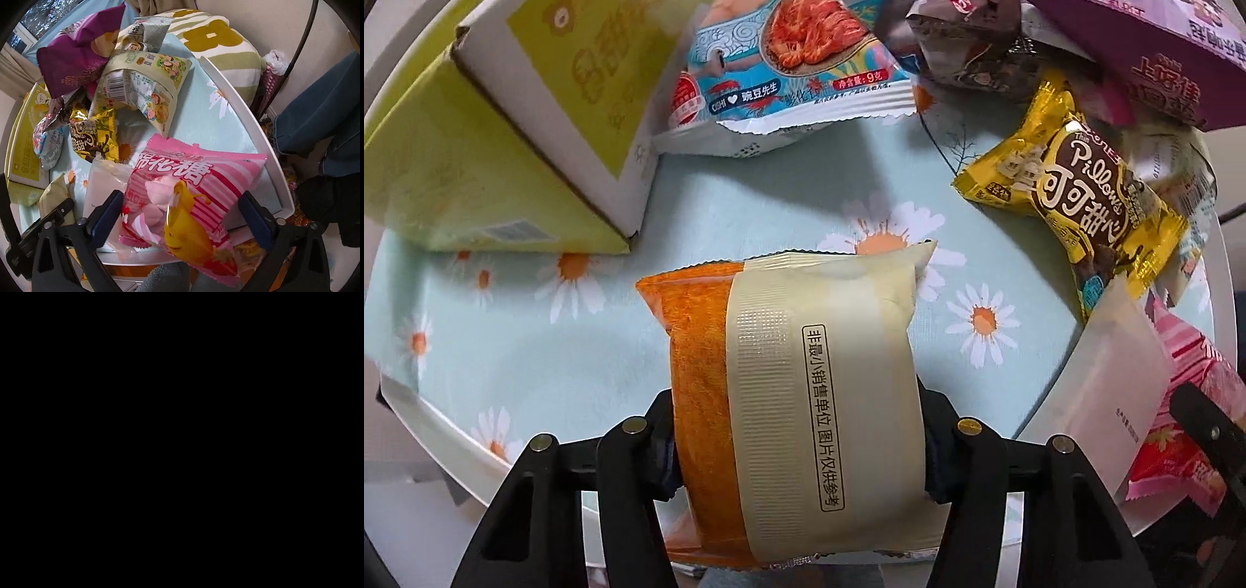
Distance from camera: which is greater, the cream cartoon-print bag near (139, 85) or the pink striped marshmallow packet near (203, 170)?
cream cartoon-print bag

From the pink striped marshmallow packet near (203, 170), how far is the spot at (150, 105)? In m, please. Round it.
0.09

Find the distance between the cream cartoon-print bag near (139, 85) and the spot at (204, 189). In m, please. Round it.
0.11

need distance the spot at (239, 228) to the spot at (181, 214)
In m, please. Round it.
0.07

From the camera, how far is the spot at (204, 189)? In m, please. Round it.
0.08

